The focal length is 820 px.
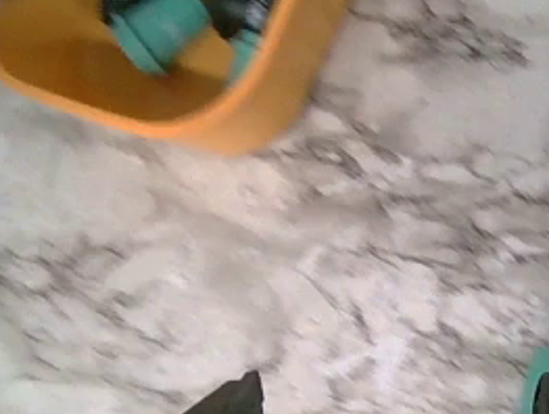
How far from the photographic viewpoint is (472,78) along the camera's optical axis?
14.78 inches

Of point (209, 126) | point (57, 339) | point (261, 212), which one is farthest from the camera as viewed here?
point (57, 339)

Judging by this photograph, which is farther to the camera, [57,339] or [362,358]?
[57,339]

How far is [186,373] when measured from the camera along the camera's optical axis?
15.70 inches

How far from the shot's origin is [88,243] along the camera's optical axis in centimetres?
44.6

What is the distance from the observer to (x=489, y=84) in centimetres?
37.1

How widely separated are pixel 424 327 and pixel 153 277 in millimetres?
144

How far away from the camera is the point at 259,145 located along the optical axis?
39.6cm

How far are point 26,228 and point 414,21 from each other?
23.4 cm

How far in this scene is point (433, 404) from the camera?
1.119ft

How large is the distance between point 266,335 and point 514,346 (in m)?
0.117

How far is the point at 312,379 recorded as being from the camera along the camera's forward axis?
1.211ft

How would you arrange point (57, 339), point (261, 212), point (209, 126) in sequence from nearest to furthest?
point (209, 126)
point (261, 212)
point (57, 339)

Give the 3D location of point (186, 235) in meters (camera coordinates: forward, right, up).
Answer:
(0.420, -0.042, -0.015)

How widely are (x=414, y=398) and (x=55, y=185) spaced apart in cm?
23.2

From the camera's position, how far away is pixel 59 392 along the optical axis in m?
0.429

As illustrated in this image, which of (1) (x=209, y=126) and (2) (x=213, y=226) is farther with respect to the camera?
(2) (x=213, y=226)

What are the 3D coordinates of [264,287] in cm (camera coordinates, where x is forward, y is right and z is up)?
(39.3, -0.4, -3.8)

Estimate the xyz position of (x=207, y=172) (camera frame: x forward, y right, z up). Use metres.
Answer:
(0.424, -0.032, 0.016)

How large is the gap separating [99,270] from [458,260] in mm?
189

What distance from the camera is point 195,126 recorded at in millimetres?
353

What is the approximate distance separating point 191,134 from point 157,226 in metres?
0.083
